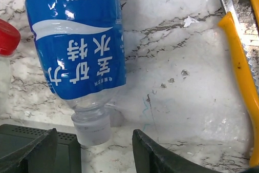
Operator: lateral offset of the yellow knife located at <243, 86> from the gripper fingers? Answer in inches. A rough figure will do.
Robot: 4 right
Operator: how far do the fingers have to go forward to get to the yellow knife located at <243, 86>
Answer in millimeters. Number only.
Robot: 16
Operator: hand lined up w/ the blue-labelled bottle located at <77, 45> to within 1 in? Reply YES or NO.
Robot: NO
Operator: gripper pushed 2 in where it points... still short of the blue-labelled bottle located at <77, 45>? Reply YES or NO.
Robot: NO
